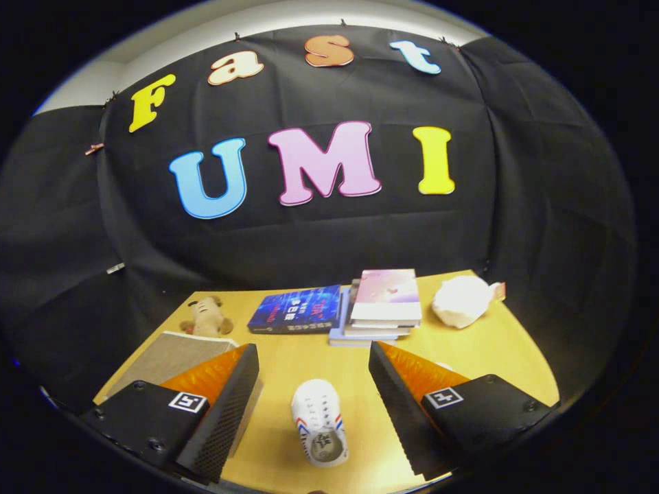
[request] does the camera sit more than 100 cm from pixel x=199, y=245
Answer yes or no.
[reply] No.
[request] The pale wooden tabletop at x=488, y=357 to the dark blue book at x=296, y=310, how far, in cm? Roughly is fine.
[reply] About 52 cm.
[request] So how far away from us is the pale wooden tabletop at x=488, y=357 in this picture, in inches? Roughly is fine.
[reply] About 14 in.
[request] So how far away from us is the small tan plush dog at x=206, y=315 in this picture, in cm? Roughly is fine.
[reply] About 59 cm.
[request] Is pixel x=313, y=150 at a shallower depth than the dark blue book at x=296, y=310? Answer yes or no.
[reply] No.
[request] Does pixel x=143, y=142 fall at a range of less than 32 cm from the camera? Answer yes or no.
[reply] No.
